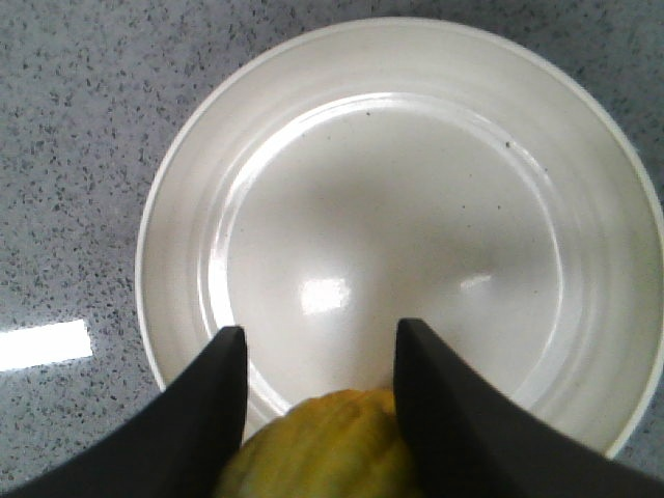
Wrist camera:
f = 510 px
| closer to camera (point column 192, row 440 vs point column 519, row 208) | Point column 192, row 440. |
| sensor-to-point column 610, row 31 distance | 0.190 meters. |
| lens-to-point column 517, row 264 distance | 0.194 meters. |
